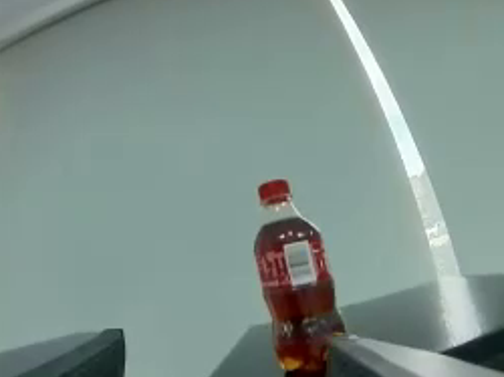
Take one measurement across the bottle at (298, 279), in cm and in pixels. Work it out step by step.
Actual span ≈ 5.5 cm
Edges: (262, 288), (329, 273)
Apparent span = √((329 − 262)² + (288 − 273)²) = 69 px
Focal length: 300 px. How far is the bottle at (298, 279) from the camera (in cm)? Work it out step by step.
Distance = focal length × actual span / apparent span = 300 × 5.5 / 69 = 23.9 cm
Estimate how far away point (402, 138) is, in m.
0.94
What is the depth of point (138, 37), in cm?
127.6
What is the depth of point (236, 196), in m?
0.99
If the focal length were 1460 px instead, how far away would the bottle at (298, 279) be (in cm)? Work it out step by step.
Distance = focal length × actual span / apparent span = 1460 × 5.5 / 69 = 116.4 cm
